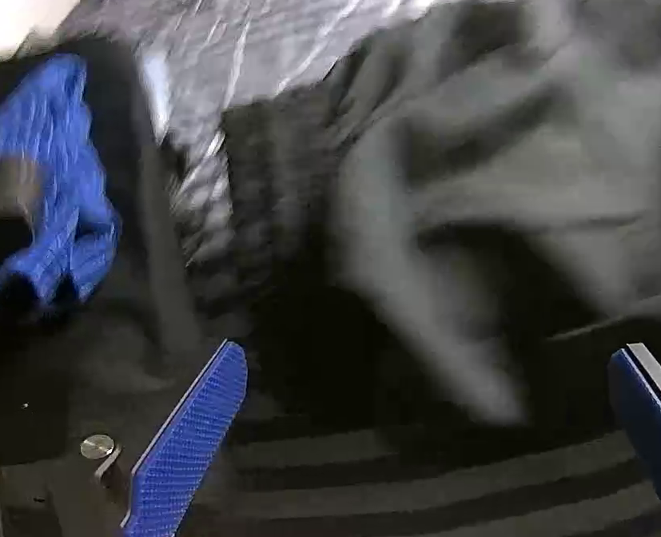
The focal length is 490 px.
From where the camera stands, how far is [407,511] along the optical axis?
0.156m

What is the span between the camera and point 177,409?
0.088m

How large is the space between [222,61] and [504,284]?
0.310m

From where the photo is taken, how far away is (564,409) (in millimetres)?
147

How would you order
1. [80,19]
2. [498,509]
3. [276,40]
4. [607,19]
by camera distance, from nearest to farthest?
[498,509] < [607,19] < [276,40] < [80,19]

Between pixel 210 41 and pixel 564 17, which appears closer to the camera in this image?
pixel 564 17

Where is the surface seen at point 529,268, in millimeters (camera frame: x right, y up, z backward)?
(68, -1, -159)

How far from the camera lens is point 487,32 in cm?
22.1

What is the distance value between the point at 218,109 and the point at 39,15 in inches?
23.81

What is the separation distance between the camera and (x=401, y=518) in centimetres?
15.5

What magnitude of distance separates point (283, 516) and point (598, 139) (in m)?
0.194

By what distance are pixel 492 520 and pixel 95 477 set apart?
0.424ft

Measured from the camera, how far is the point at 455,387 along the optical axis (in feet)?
0.503

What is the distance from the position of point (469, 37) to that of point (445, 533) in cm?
22.5

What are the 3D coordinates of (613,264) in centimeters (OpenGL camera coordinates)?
(9.7, -0.1, -14.9)

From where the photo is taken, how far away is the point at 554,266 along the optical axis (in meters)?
0.155

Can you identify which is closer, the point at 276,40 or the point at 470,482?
the point at 470,482

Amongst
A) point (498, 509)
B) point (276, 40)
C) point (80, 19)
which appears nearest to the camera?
point (498, 509)

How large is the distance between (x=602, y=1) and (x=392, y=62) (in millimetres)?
127

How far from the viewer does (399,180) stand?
18.5cm

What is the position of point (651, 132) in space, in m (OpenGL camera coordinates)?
(0.134, 0.055, -0.167)

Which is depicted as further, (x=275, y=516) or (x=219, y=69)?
(x=219, y=69)

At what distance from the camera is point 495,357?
0.514 ft
